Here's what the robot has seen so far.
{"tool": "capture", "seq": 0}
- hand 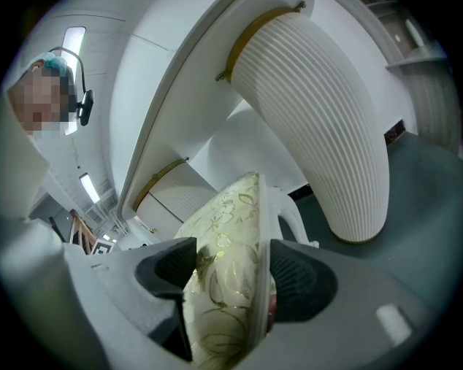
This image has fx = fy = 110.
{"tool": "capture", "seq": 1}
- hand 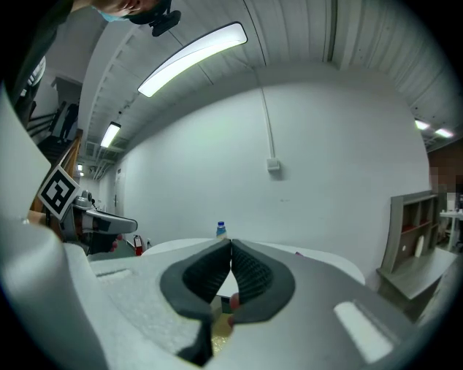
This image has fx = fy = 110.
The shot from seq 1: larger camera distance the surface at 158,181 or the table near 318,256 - the surface at 158,181
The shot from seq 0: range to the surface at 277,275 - 0.07 m
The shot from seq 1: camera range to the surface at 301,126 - 0.77 m
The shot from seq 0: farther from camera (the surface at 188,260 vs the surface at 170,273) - the surface at 188,260
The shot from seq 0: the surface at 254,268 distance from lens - 0.07 m
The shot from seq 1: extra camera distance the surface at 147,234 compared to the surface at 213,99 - 0.32 m
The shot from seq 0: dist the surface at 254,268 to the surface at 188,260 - 0.05 m
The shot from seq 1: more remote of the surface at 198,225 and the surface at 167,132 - the surface at 167,132
